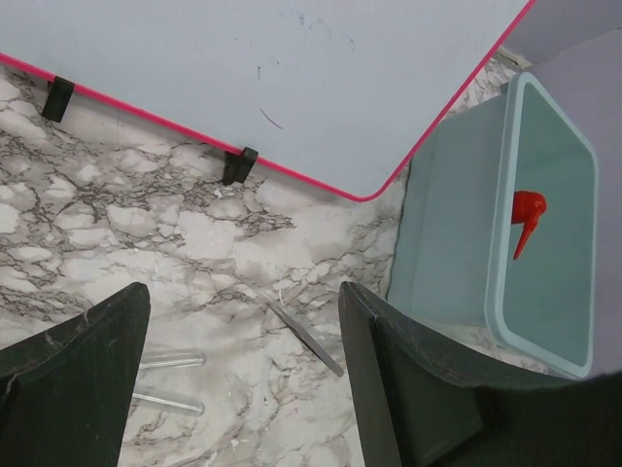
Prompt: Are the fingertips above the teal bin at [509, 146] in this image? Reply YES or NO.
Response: NO.

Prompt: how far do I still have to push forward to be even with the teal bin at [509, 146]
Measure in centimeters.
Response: The teal bin at [509, 146]: 24.8 centimeters.

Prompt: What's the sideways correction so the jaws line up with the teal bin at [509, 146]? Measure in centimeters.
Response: About 24.7 centimeters to the right, I think.

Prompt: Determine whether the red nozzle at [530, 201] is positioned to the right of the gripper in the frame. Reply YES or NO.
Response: YES

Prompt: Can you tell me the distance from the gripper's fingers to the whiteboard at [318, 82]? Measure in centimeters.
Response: Around 24.8 centimeters, I'd say.

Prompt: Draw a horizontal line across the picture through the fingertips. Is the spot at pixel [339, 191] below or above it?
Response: The spot at pixel [339, 191] appears above the fingertips in the picture.

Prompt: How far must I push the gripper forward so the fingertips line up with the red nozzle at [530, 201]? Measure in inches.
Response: Roughly 8.4 inches.

